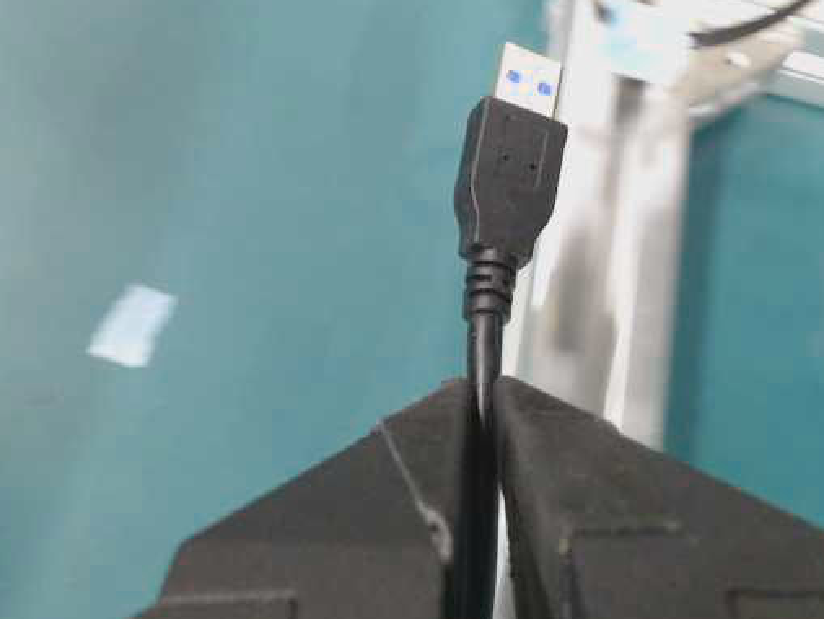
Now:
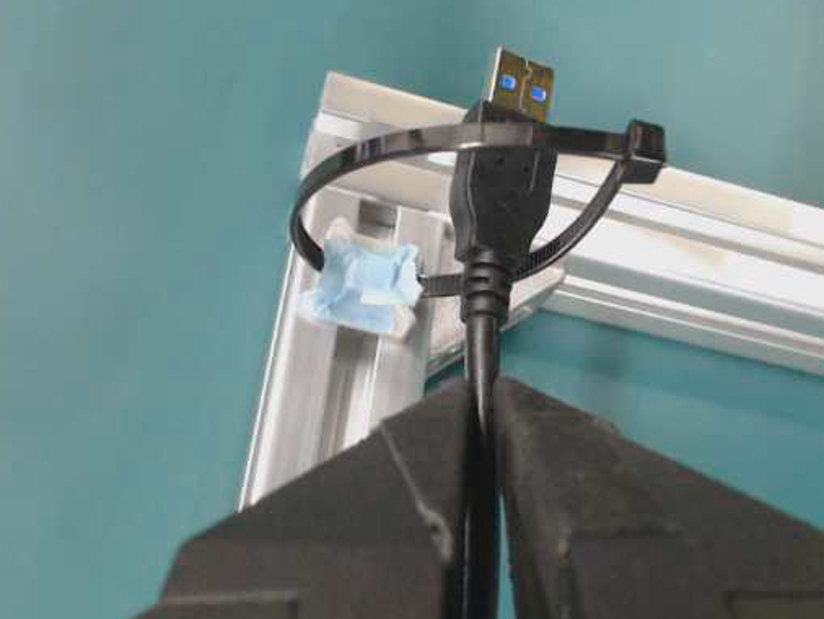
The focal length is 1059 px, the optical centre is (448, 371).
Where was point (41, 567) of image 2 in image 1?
[367, 278]
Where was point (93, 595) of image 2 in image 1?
[408, 301]
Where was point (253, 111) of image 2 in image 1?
out of view
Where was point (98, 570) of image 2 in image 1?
[411, 283]
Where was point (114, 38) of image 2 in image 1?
out of view
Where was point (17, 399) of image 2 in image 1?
[337, 148]
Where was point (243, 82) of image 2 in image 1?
out of view
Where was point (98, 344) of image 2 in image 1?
[397, 107]
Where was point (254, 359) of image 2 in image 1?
hidden
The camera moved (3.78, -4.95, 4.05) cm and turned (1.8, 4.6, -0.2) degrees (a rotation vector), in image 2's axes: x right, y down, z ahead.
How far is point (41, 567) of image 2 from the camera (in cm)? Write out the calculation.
Same point in image 1: (367, 278)
Lens distortion: small
With the camera's turn undone = (367, 278) rotated by (-1.8, -4.6, 0.2) degrees = (281, 310)
Shift in y = 310 - 567 = -257 px
Pixels from centre = 310 - 371 = -61 px
Depth = (focal length * move down - pixels from centre * move ahead) / shift = (1059 * (-4.95) - (-61) * 4.05) / (-257) = (-5242.05 - (-247.05)) / (-257) = -4995 / (-257) = 19.4 cm
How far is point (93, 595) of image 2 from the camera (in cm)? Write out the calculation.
Same point in image 1: (408, 301)
Lens distortion: small
With the camera's turn undone = (408, 301) rotated by (-1.8, -4.6, 0.2) degrees = (323, 334)
Shift in y = 334 - 595 = -261 px
Pixels from centre = 334 - 371 = -37 px
Depth = (focal length * move down - pixels from centre * move ahead) / shift = (1059 * (-4.95) - (-37) * 4.05) / (-261) = (-5242.05 - (-149.85)) / (-261) = -5092.2 / (-261) = 19.5 cm
